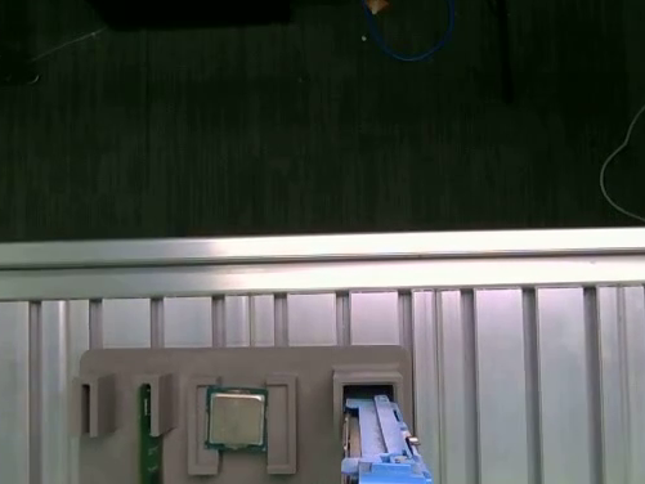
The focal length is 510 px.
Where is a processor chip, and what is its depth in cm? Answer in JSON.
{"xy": [236, 409], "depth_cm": 30.1}
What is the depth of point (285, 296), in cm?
32.4
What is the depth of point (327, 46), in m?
1.16
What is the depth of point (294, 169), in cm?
114.9
